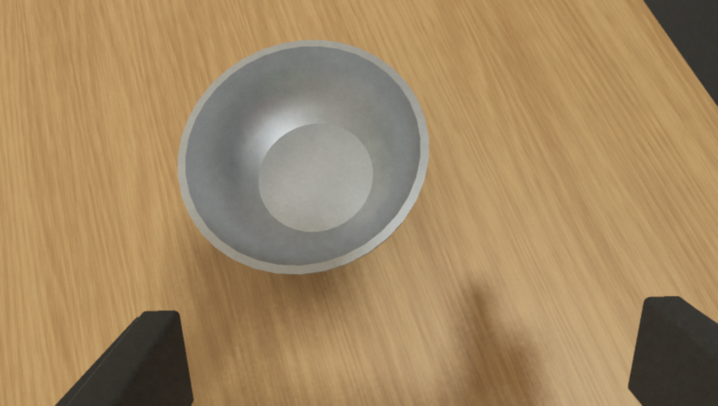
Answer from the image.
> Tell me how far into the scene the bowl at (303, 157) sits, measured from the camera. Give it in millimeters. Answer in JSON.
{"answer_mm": 200}
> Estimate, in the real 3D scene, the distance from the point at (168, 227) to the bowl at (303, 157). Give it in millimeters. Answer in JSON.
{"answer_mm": 66}
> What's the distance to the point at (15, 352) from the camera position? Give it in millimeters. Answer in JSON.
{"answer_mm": 190}
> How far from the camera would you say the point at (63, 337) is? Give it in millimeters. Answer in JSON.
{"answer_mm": 190}
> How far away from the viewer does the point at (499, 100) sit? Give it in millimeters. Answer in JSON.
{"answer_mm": 204}
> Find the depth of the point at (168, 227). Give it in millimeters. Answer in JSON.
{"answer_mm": 201}
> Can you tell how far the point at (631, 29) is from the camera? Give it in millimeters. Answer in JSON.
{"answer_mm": 209}
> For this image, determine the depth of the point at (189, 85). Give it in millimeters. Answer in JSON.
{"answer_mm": 222}
